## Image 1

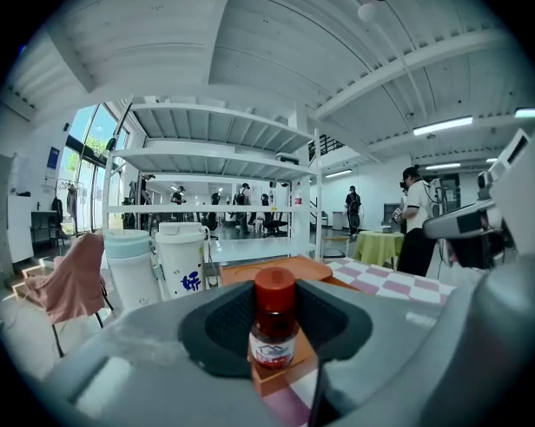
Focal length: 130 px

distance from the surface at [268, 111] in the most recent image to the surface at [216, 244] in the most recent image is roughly 6.8 feet
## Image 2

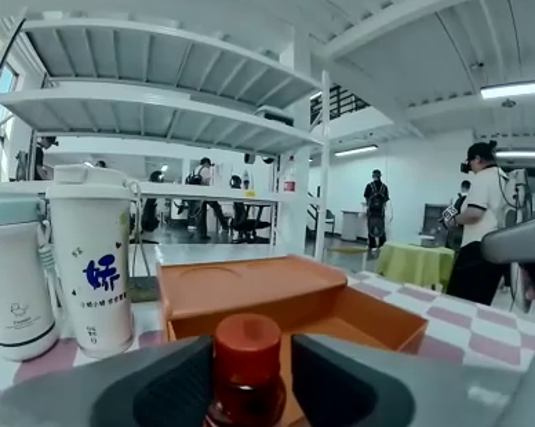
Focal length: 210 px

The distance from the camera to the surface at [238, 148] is 5.4 feet.
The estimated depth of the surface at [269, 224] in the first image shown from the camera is 9.9 feet.
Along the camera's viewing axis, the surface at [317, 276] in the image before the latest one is 0.9 feet out.
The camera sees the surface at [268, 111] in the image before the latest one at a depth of 5.8 feet.
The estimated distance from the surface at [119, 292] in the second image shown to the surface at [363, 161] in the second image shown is 17.5 feet.
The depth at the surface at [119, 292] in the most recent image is 0.5 feet.
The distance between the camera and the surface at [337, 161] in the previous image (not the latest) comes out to 11.8 feet.
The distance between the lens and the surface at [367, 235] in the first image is 4.4 feet.
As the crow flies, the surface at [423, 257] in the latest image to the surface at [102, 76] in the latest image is 8.6 feet.
